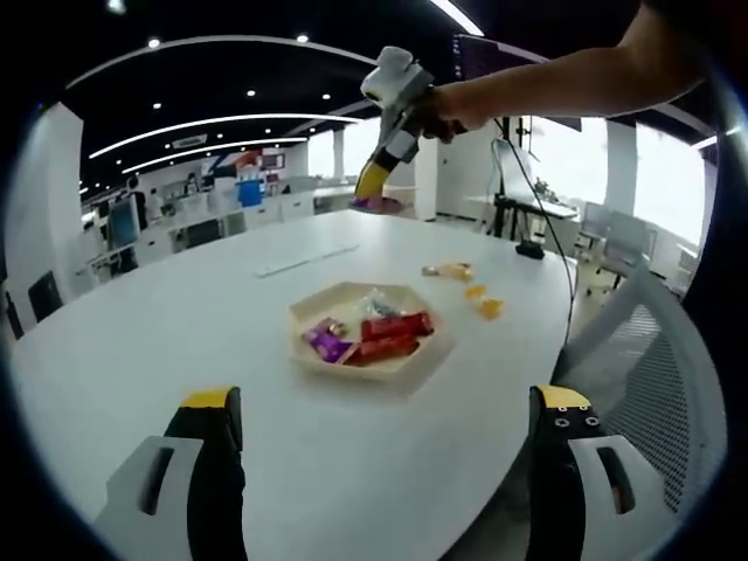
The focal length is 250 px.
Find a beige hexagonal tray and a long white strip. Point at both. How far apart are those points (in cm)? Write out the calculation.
Beige hexagonal tray: at (339, 300), depth ≈ 40.9 cm
Long white strip: at (299, 139), depth ≈ 571.2 cm
Gap in the image plane ≈ 458.5 cm
Depth gap = 571.2 - 40.9 = 530.3 cm
Straight-line distance = √(gap in the image plane² + depth gap²) = √(458.5² + 530.3²) = 701.0 cm
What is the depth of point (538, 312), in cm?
38.1
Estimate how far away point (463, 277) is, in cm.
50.7
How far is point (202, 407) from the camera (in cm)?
7.2
